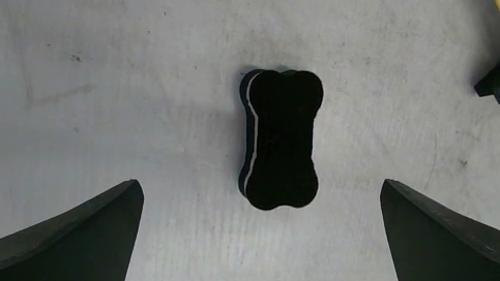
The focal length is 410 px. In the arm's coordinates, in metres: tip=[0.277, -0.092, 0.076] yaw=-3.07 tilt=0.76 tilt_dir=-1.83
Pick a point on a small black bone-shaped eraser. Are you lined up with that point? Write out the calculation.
Small black bone-shaped eraser: at (282, 141)
Where the gripper would land if lowered vertically: (224, 153)
Error right in the image ≈ 0.025 m
Error up in the image ≈ 0.008 m
Image right, in the arm's axes = (cos(yaw), sin(yaw)) = (cos(-3.07), sin(-3.07)) = (-0.997, -0.072)
Image up, in the arm's axes = (-sin(yaw), cos(yaw)) = (0.072, -0.997)
Move = error right × image right + error up × image up = 0.025 × (-0.997, -0.072) + 0.008 × (0.072, -0.997) = (-0.024, -0.010) m
Goal = tip + move = (0.277, -0.092) + (-0.024, -0.010) = (0.253, -0.102) m
Distance to move = √((-0.024)² + (-0.010)²) = 0.026 m
Lined up (within 0.02 m)? 0.026 ≥ 0.02, so no
